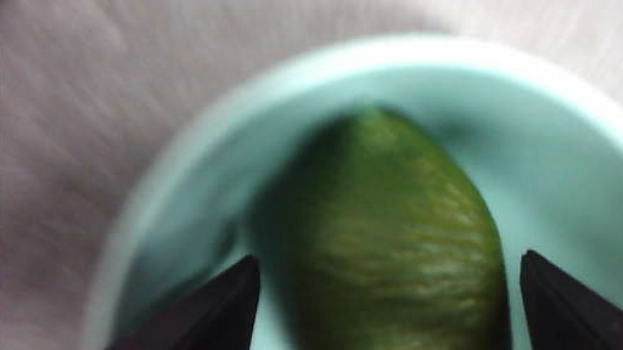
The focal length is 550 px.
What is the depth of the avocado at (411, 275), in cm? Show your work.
Physical size ≈ 4.8 cm
Opposite edges: (282, 319), (500, 246)
Apparent size = √((500 − 282)² + (319 − 246)²) = 230 px
Distance from the camera = focal length × physical size ÷ apparent size = 550 × 4.8 ÷ 230 = 11.5 cm
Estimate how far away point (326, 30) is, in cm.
15.7
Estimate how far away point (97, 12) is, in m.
0.150
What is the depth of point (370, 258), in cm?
10.6
